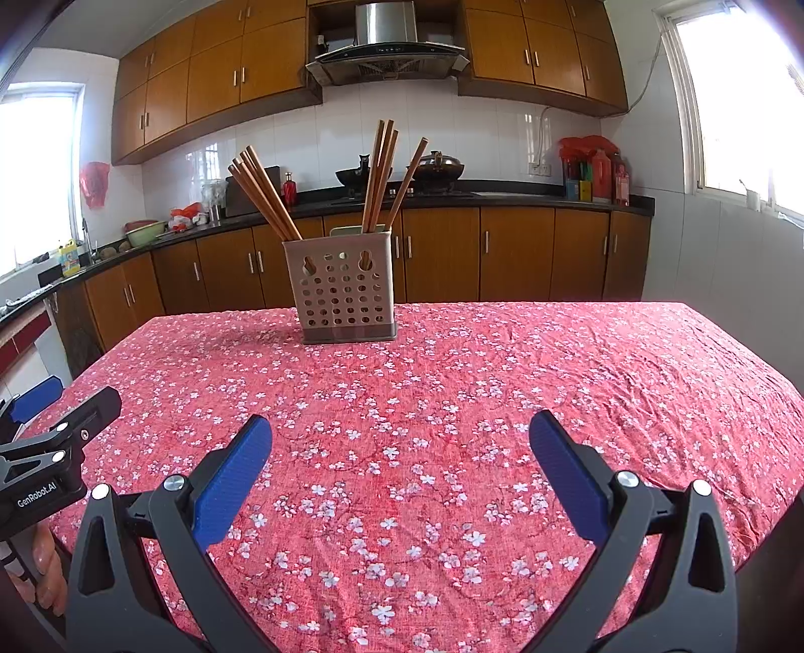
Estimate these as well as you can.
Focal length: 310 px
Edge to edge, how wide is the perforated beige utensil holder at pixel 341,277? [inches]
Roughly 5.0 inches.
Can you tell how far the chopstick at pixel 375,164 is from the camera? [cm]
29.9 centimeters, roughly.
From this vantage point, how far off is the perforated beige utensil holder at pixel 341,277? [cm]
It's 37.1 centimeters away.
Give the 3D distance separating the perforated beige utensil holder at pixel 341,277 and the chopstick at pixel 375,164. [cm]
roughly 14.1 centimeters
